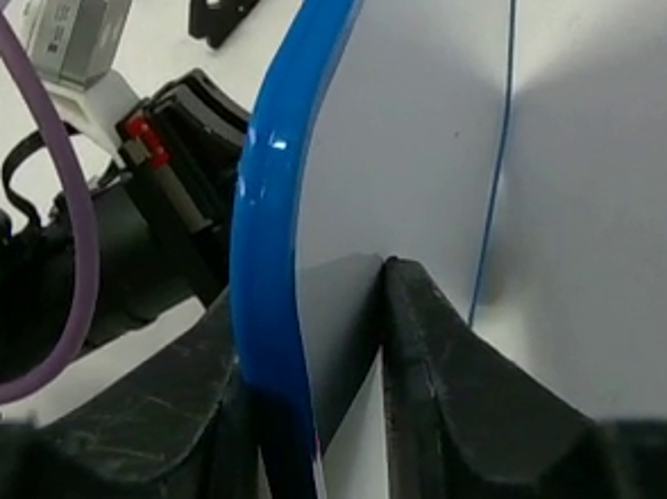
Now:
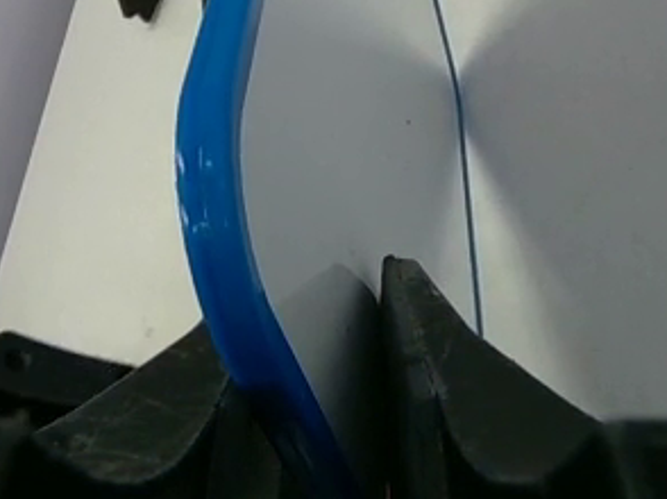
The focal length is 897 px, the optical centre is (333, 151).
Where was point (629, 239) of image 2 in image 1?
[551, 355]
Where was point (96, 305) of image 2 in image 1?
out of view
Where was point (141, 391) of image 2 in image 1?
on the gripper
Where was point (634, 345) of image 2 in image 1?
hidden
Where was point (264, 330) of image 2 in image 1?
on the gripper
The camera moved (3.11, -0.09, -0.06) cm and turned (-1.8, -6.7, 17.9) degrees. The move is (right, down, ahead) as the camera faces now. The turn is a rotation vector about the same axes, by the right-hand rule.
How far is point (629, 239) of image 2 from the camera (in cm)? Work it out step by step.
In image 1: (551, 355)
Lens distortion: small
With the camera's turn undone = (551, 355) rotated by (1.8, 6.7, -17.9) degrees = (713, 238)
Parallax in x = 713 - 629 = 84 px
Pixels from centre = 713 - 333 = 380 px
Depth = (focal length * move right - pixels from centre * move ahead) / parallax = (897 * 3.11 - 380 * (-0.06)) / 84 = (2789.67 - (-22.8)) / 84 = 2812.47 / 84 = 33.5 cm
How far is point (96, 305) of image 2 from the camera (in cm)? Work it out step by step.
In image 1: out of view, so can't triangulate
Estimated depth: about 63.4 cm
